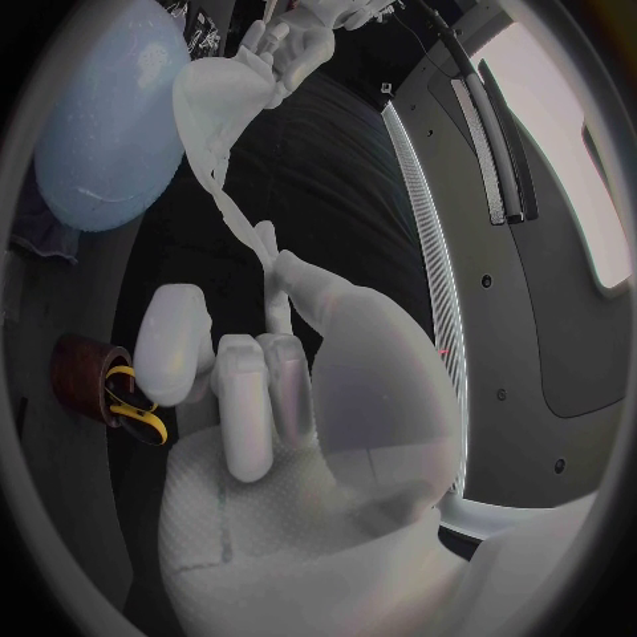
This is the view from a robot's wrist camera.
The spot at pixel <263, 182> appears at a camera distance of seventy-four centimetres.
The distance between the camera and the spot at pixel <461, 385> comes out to ninety-seven centimetres.
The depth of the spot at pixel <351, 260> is eighty-nine centimetres.
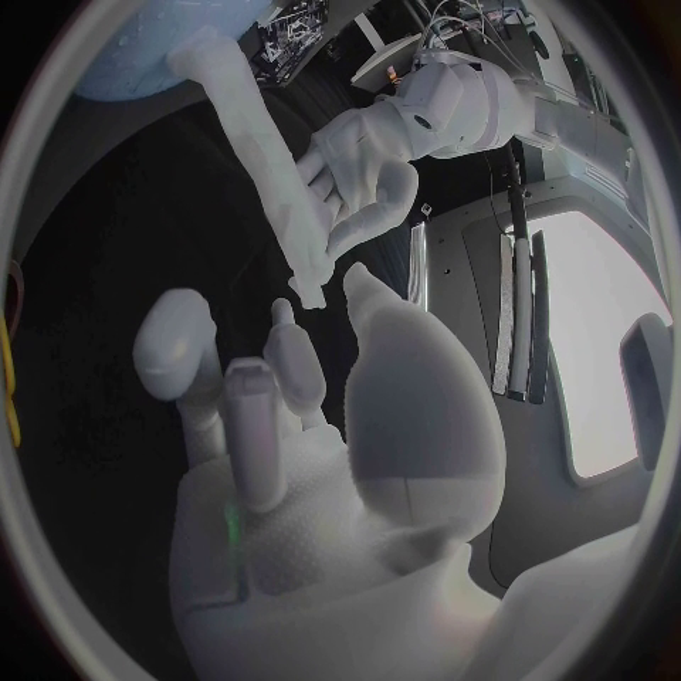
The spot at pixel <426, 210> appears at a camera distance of two hundred forty-eight centimetres.
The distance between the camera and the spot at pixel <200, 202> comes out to forty-nine centimetres.
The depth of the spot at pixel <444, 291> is one hundred eighty centimetres.
